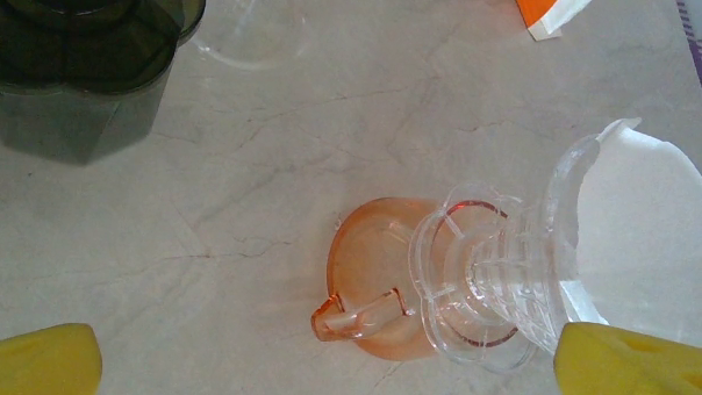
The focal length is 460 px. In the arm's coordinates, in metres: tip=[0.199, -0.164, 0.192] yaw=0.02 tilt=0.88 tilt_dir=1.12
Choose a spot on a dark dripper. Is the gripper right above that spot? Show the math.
Dark dripper: pixel (74, 47)
Going straight down, the gripper lands at: (163, 331)
Error right in the image ≈ -0.058 m
Error up in the image ≈ 0.096 m
Image right, in the arm's axes = (cos(yaw), sin(yaw)) = (cos(0.02), sin(0.02)) = (1.000, 0.020)
Image up, in the arm's axes = (-sin(yaw), cos(yaw)) = (-0.020, 1.000)
Move = error right · image right + error up · image up = -0.058 · (1.000, 0.020) + 0.096 · (-0.020, 1.000) = (-0.060, 0.095) m
New position = tip + move = (0.199, -0.164) + (-0.060, 0.095) = (0.139, -0.069) m
Length of the move = √((-0.060)² + 0.095²) = 0.112 m
Lined up (within 0.02 m)? 0.112 ≥ 0.02, so no
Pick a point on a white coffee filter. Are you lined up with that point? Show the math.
White coffee filter: pixel (644, 232)
Going straight down, the gripper lands at: (163, 331)
Error right in the image ≈ 0.164 m
Error up in the image ≈ 0.041 m
Image right, in the arm's axes = (cos(yaw), sin(yaw)) = (cos(0.02), sin(0.02)) = (1.000, 0.020)
Image up, in the arm's axes = (-sin(yaw), cos(yaw)) = (-0.020, 1.000)
Move = error right · image right + error up · image up = 0.164 · (1.000, 0.020) + 0.041 · (-0.020, 1.000) = (0.163, 0.044) m
New position = tip + move = (0.199, -0.164) + (0.163, 0.044) = (0.362, -0.120) m
Length of the move = √(0.163² + 0.044²) = 0.169 m
Lined up (within 0.02 m)? 0.169 ≥ 0.02, so no
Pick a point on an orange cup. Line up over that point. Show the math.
Orange cup: pixel (371, 285)
Going straight down, the gripper lands at: (163, 331)
Error right in the image ≈ 0.125 m
Error up in the image ≈ 0.028 m
Image right, in the arm's axes = (cos(yaw), sin(yaw)) = (cos(0.02), sin(0.02)) = (1.000, 0.020)
Image up, in the arm's axes = (-sin(yaw), cos(yaw)) = (-0.020, 1.000)
Move = error right · image right + error up · image up = 0.125 · (1.000, 0.020) + 0.028 · (-0.020, 1.000) = (0.124, 0.030) m
New position = tip + move = (0.199, -0.164) + (0.124, 0.030) = (0.323, -0.134) m
Length of the move = √(0.124² + 0.030²) = 0.128 m
Lined up already (within 0.02 m)? 0.128 ≥ 0.02, so no
